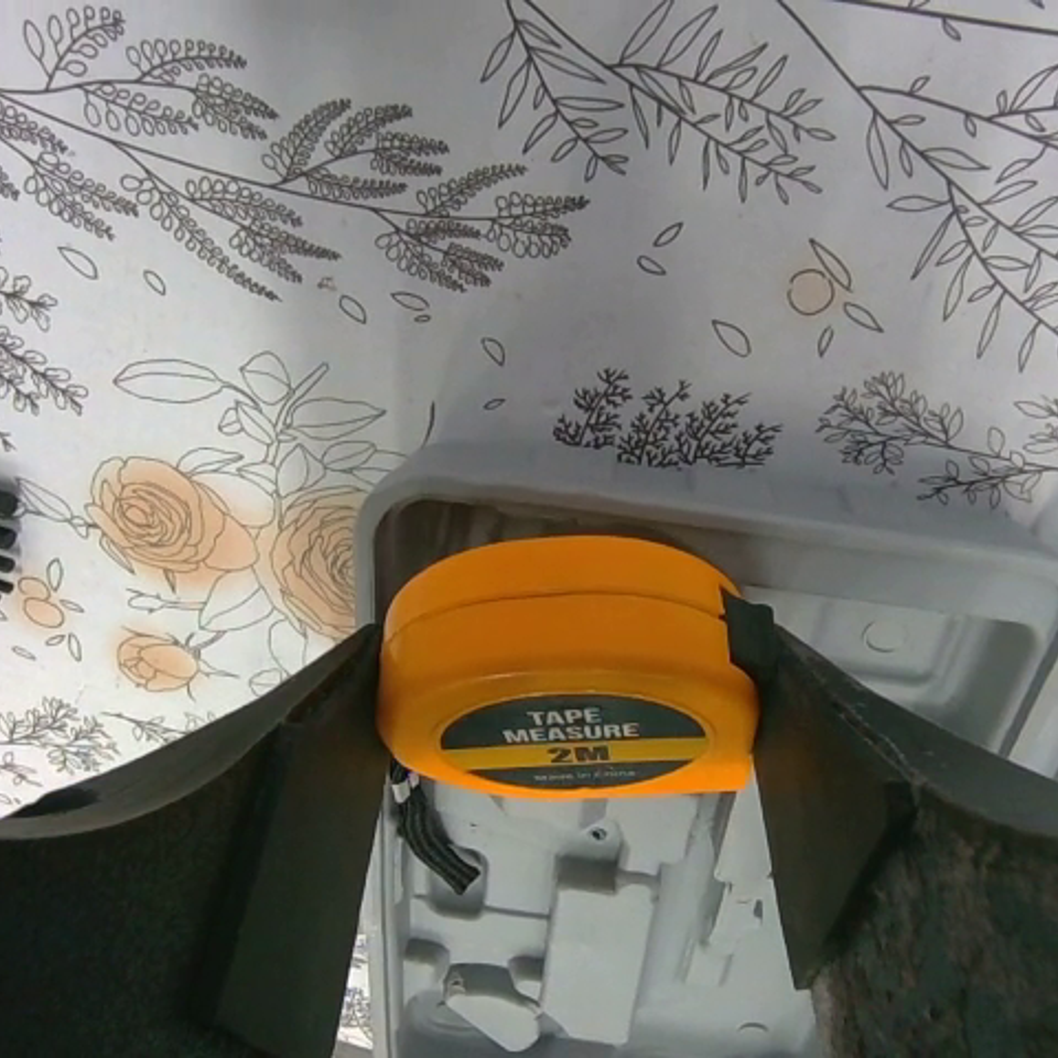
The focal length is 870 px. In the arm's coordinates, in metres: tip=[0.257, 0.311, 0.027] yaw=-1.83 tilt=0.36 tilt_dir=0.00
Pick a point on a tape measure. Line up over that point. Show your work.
Tape measure: pixel (556, 666)
Spot straight below the gripper: (572, 646)
Offset right in the image ≈ 0.001 m
Offset up in the image ≈ 0.016 m (as if seen from straight overhead; perspective puts the point's pixel below the landing spot)
Image right, in the arm's axes = (cos(yaw), sin(yaw)) = (cos(-1.83), sin(-1.83)) = (-0.256, -0.967)
Image up, in the arm's axes = (-sin(yaw), cos(yaw)) = (0.967, -0.256)
Move = offset right × image right + offset up × image up = 0.001 × (-0.256, -0.967) + 0.016 × (0.967, -0.256) = (0.015, -0.005) m
New position = tip + move = (0.257, 0.311) + (0.015, -0.005) = (0.272, 0.306) m
Distance to move = √(0.015² + (-0.005)²) = 0.016 m
Lined up before moving (within 0.02 m)? 0.016 < 0.02, so yes
